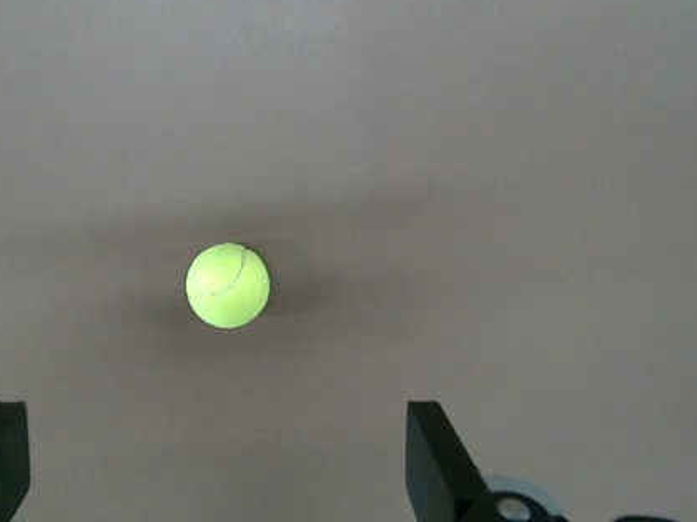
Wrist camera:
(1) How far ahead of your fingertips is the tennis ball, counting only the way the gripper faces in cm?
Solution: 34
